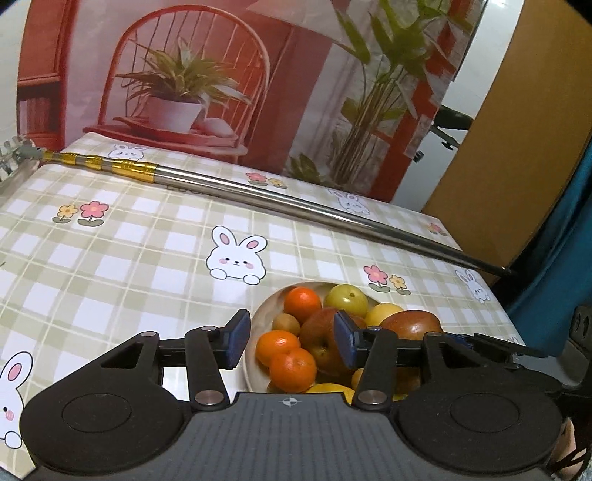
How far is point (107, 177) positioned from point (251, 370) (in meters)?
0.36

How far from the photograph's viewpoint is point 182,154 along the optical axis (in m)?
0.49

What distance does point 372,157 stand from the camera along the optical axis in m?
0.76

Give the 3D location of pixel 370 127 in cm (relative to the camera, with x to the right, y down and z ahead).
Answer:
(22.4, -34.3, 69.7)

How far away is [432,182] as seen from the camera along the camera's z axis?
1.07 metres

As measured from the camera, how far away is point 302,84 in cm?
59.5

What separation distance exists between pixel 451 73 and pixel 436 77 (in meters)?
0.06

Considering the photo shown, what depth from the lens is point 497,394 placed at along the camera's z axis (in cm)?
4.9

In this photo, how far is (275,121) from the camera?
65.5 centimetres

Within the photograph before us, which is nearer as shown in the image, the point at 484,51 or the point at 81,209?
the point at 81,209

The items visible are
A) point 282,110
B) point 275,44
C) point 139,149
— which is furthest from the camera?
point 282,110

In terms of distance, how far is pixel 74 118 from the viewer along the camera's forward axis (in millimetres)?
495

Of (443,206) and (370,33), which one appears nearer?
(370,33)

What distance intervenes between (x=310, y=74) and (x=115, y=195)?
52.6 centimetres

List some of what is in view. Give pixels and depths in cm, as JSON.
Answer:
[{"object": "brown apple", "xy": [322, 344], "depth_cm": 21.7}, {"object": "green fruit", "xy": [347, 300], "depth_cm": 27.2}, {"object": "printed backdrop", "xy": [222, 74], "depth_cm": 54.1}]

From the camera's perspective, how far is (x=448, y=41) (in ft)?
1.71

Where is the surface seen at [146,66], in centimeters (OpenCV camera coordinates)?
(-33.8, -43.3, 47.6)

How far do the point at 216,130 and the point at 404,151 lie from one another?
55.2 centimetres
